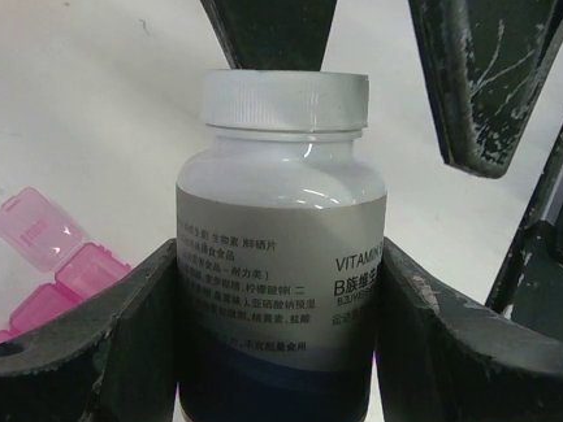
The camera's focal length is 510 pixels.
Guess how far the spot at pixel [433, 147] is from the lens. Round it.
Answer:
37 cm or so.
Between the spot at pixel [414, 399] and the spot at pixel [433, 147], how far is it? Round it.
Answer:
Just about 30 cm.
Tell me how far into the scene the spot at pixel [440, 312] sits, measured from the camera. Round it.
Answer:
Depth: 9 cm.
